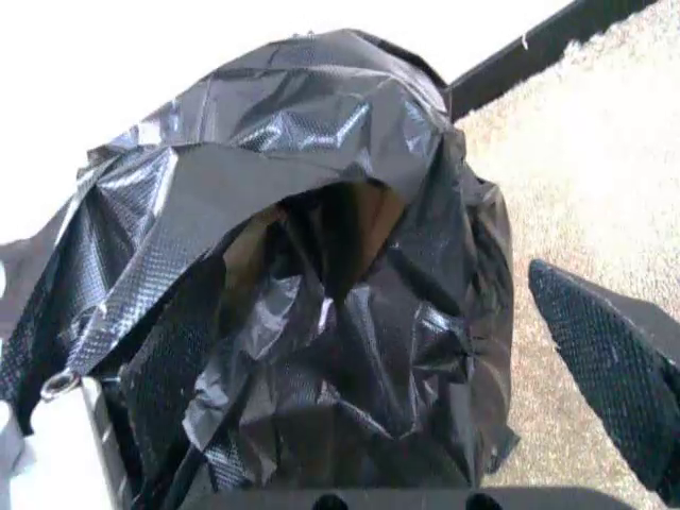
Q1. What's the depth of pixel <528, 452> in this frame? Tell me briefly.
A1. Pixel <528, 452> sits 0.324 m from the camera.

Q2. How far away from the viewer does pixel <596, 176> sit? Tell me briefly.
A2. Looking through the camera, pixel <596, 176> is about 0.372 m away.

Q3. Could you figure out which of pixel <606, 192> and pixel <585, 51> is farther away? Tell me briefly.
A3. For pixel <606, 192> versus pixel <585, 51>, the deeper object is pixel <585, 51>.

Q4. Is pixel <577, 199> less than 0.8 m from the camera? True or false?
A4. true

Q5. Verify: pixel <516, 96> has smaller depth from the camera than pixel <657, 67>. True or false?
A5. false

